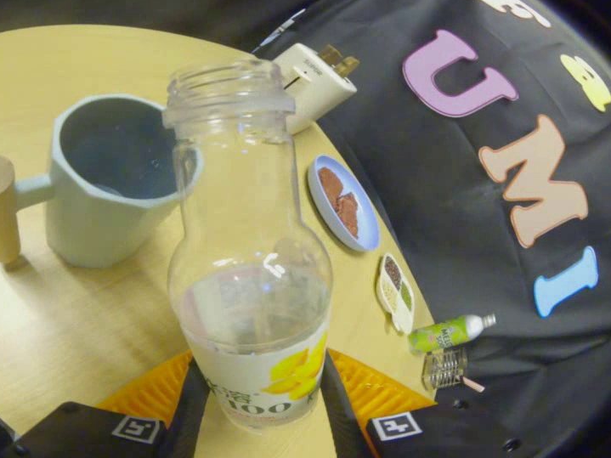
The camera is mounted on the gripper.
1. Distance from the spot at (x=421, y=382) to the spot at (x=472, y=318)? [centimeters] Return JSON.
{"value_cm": 19.6}
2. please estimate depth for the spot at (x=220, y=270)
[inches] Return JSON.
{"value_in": 3.2}
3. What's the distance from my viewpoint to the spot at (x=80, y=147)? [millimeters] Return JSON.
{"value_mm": 135}
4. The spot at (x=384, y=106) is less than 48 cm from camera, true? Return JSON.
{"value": false}
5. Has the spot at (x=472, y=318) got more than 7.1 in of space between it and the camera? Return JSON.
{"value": true}
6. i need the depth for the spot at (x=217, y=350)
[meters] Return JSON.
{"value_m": 0.085}
